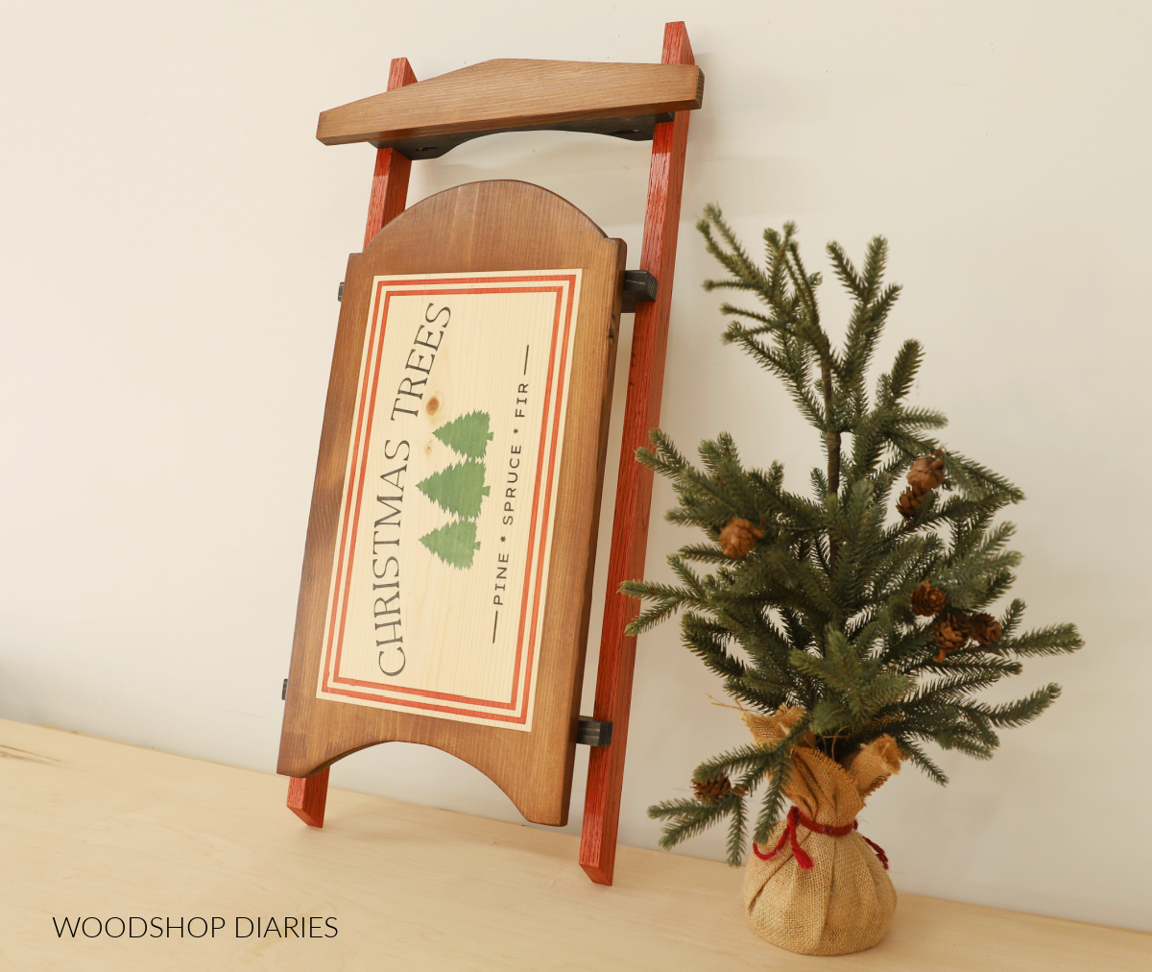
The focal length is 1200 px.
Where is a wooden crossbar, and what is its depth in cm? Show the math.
Location: (516, 105)
Edges: (319, 122), (703, 85)
Apparent span = √((703 - 319)² + (122 - 85)²) = 386 px
True span ≈ 39.4 cm
Depth = focal length · true span / apparent span = 1200 · 39.4 / 386 = 122.5 cm
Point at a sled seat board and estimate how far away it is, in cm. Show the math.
Location: (459, 494)
Edges: (431, 742), (500, 184)
Apparent span = √((500 - 431)² + (742 - 184)²) = 562 px
True span ≈ 54.9 cm
Depth = focal length · true span / apparent span = 1200 · 54.9 / 562 = 117.2 cm
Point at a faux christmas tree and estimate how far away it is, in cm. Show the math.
Location: (835, 599)
Edges: (835, 248), (841, 951)
Apparent span = √((841 - 835)² + (951 - 248)²) = 703 px
True span ≈ 57.7 cm
Depth = focal length · true span / apparent span = 1200 · 57.7 / 703 = 98.5 cm
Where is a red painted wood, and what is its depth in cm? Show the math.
Location: (637, 483)
Edges: (597, 881), (678, 22)
Apparent span = √((678 - 597)² + (881 - 22)²) = 863 px
True span ≈ 82.8 cm
Depth = focal length · true span / apparent span = 1200 · 82.8 / 863 = 115.1 cm
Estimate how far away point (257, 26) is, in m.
1.446
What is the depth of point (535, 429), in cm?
114.7
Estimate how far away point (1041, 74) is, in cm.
113.9
